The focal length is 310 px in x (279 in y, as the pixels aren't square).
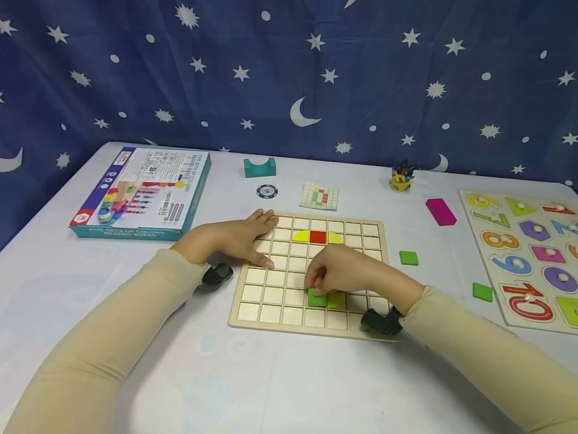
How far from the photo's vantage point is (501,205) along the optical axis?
1.952 feet

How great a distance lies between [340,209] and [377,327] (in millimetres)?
252

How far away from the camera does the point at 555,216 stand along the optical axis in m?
0.58

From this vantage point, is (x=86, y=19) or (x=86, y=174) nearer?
(x=86, y=19)

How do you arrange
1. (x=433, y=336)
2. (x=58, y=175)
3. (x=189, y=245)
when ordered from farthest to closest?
(x=58, y=175) → (x=189, y=245) → (x=433, y=336)

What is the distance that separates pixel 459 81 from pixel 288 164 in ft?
1.15

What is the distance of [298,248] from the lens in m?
0.50

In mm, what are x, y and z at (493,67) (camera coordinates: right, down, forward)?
(333, -269, 499)

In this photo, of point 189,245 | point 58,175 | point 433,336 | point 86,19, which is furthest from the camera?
point 58,175

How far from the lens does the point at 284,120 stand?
0.60 meters

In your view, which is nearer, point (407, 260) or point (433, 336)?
point (433, 336)

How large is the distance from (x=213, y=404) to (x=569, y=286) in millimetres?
534

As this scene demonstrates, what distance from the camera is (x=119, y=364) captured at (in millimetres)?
309

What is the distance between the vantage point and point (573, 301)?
45.6 centimetres

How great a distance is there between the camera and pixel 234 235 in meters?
0.43

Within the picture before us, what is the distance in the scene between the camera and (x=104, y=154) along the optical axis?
0.64m

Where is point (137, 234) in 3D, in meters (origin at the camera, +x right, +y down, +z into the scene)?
(-0.230, 0.029, 0.481)

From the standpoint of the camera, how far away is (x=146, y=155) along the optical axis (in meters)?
0.59

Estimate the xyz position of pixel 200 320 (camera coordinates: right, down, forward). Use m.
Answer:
(-0.115, 0.149, 0.413)

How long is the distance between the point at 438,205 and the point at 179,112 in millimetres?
524

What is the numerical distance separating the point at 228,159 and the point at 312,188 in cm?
19.6

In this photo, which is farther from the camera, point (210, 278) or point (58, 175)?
point (58, 175)

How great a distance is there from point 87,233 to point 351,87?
505mm
